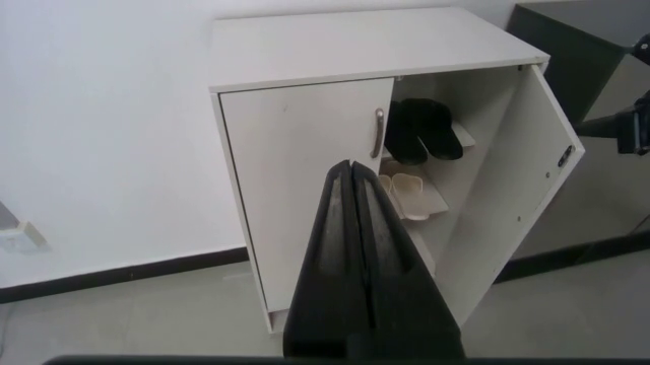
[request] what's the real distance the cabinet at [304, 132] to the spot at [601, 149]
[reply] roughly 0.724 m
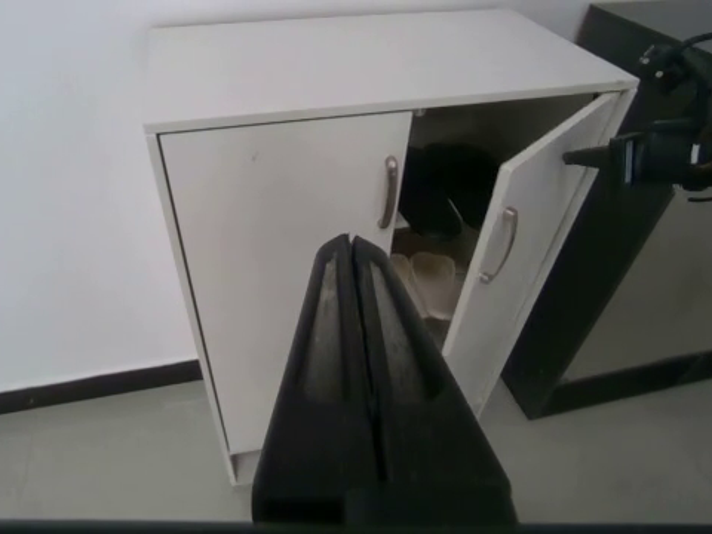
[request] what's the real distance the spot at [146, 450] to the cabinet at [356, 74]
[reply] roughly 0.927 m
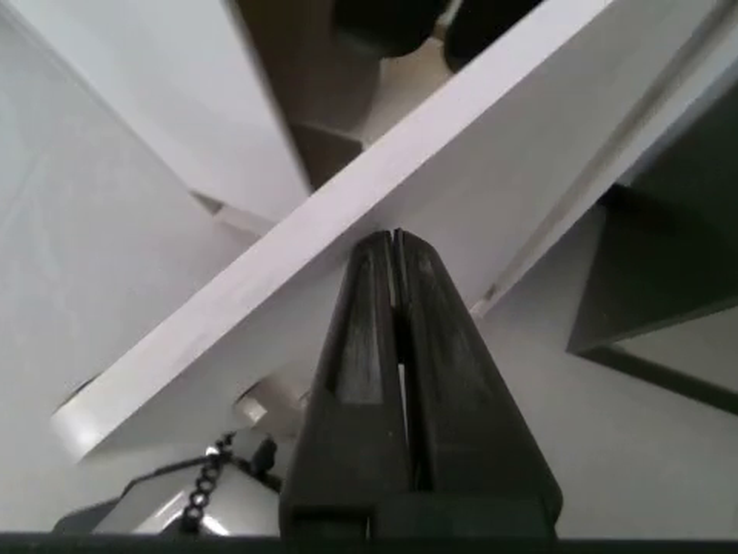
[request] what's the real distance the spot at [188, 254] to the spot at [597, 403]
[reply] roughly 0.839 m
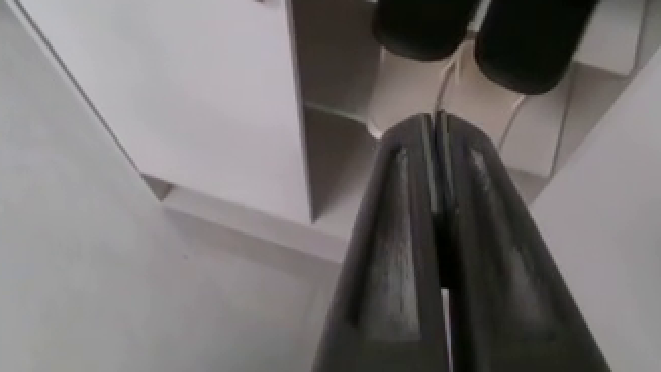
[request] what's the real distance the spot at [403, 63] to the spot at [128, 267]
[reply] roughly 0.634 m
